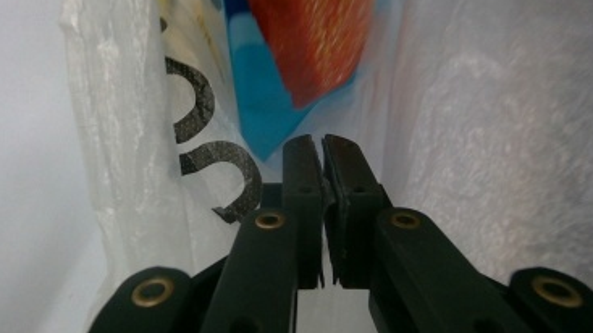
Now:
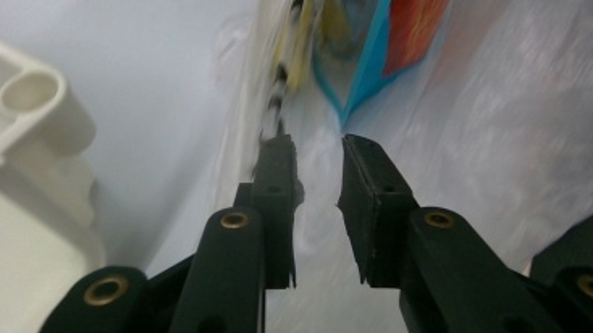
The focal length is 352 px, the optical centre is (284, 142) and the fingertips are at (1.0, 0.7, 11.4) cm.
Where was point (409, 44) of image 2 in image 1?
[320, 67]
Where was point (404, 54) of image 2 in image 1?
[317, 79]
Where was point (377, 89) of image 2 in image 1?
[296, 123]
